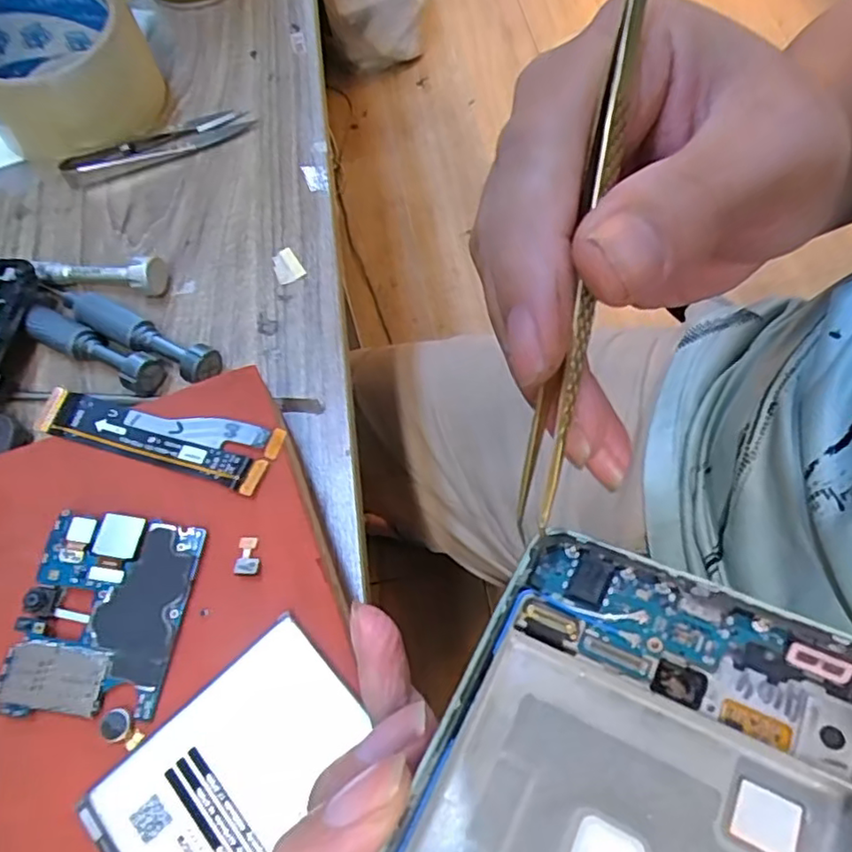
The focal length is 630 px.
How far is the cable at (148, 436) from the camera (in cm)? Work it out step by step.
Edges: (40, 417), (269, 464)
Real size across the line of sight ≈ 8.4 cm
Apparent size = √((269 - 40)² + (464 - 417)²) = 234 px
Distance = focal length × real size / apparent size = 630 × 8.4 / 234 = 22.6 cm
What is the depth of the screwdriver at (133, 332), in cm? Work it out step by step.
Edges: (62, 296), (221, 372)
Real size across the line of sight ≈ 8.0 cm
Apparent size = √((221 - 62)² + (372 - 296)²) = 176 px
Distance = focal length × real size / apparent size = 630 × 8.0 / 176 = 28.6 cm
